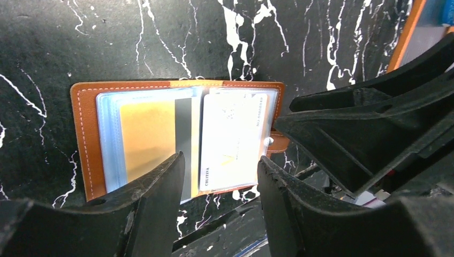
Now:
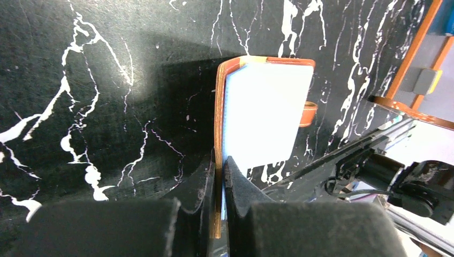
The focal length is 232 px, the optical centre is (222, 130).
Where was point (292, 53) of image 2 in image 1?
[245, 64]
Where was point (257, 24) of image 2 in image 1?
[194, 39]
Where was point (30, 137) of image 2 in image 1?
out of view
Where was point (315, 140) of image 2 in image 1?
[295, 150]
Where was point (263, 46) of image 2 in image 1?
[206, 61]
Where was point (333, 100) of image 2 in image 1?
hidden
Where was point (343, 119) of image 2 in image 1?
hidden
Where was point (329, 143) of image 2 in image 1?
hidden
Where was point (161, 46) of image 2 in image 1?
[75, 74]
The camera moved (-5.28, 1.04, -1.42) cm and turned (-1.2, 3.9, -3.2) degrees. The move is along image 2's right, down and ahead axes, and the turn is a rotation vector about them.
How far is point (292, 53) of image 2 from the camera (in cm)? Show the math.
Match in image 1: (245, 64)
Lens distortion: small
With the camera's turn undone = (245, 64) rotated by (1.2, -3.9, 3.2) degrees = (233, 60)
Parallax in x = 233 - 292 = -59 px
Pixels from centre = 233 - 222 = 11 px
Depth = (focal length * move right - pixels from centre * move ahead) / parallax = (232 * (-5.28) - 11 * (-1.42)) / (-59) = (-1224.96 - (-15.62)) / (-59) = -1209.34 / (-59) = 20.5 cm
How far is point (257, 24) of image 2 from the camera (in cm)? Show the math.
Match in image 1: (194, 39)
Lens distortion: small
With the camera's turn undone = (194, 39) rotated by (1.2, -3.9, 3.2) degrees = (183, 31)
Parallax in x = 183 - 257 = -74 px
Pixels from centre = 183 - 222 = -39 px
Depth = (focal length * move right - pixels from centre * move ahead) / parallax = (232 * (-5.28) - (-39) * (-1.42)) / (-74) = (-1224.96 - 55.38) / (-74) = -1280.34 / (-74) = 17.3 cm
